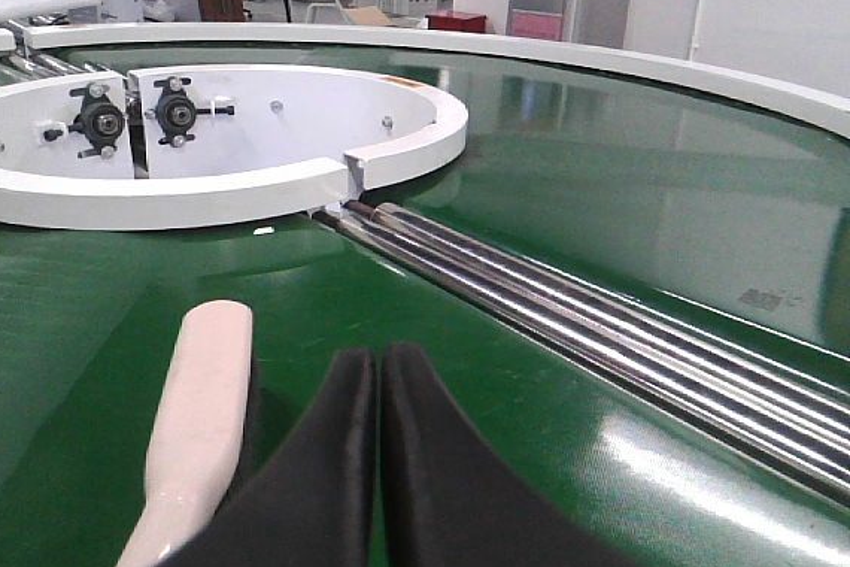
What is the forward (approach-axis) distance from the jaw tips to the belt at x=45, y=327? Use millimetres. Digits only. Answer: 323
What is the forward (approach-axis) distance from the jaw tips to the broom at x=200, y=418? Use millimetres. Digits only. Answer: 155
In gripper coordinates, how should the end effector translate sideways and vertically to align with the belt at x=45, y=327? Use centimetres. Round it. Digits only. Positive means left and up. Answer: [21, -17]
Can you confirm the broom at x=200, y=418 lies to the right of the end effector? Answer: no
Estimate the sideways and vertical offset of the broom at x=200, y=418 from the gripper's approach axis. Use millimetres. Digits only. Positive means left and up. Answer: [71, -119]
